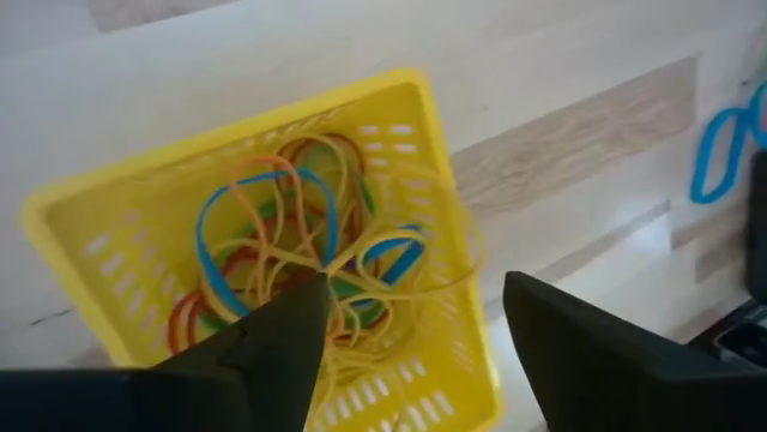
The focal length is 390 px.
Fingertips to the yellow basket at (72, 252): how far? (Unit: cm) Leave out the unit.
9.2
